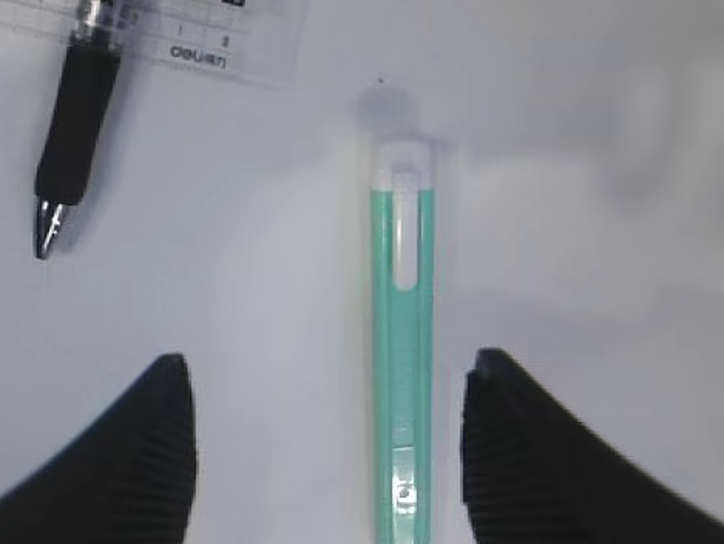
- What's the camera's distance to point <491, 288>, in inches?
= 8.0
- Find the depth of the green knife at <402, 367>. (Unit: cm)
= 19.9
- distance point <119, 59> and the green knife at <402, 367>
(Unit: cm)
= 10.3
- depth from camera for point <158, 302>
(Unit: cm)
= 19.7
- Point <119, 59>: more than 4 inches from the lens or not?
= yes
